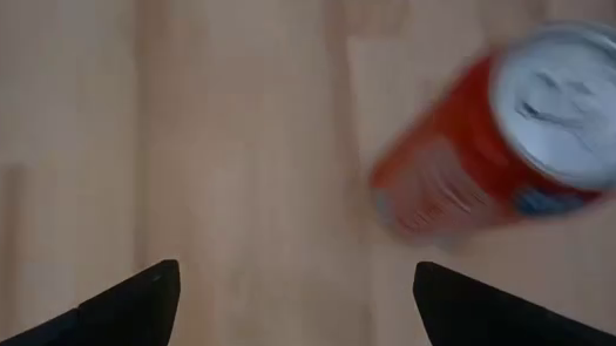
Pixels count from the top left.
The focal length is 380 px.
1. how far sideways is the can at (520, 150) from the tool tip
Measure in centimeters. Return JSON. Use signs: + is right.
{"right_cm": 6.8}
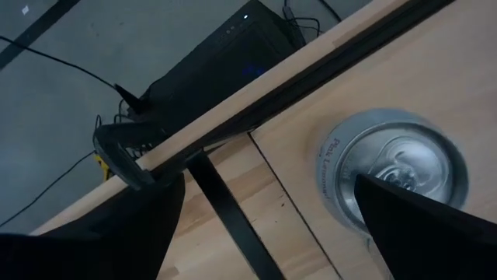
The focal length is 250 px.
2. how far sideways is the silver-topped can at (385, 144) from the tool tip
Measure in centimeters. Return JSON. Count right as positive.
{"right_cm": 4.8}
